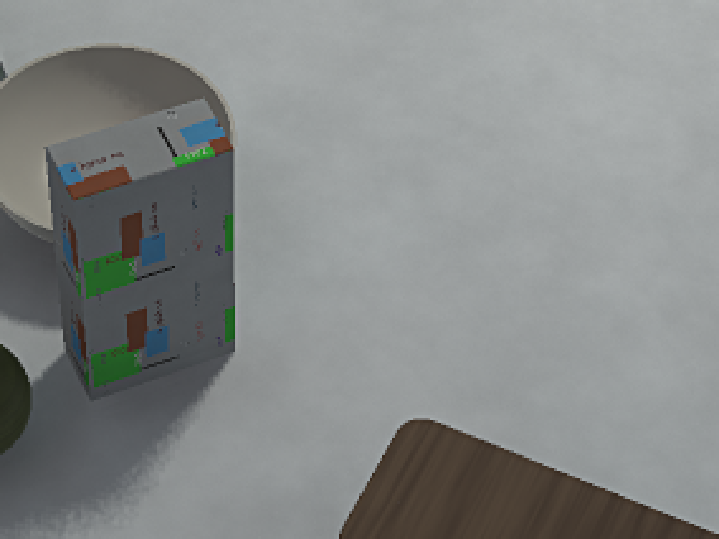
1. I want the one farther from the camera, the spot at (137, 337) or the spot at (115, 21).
spot at (115, 21)
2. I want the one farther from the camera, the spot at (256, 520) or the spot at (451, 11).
spot at (451, 11)
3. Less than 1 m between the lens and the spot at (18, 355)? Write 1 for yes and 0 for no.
0
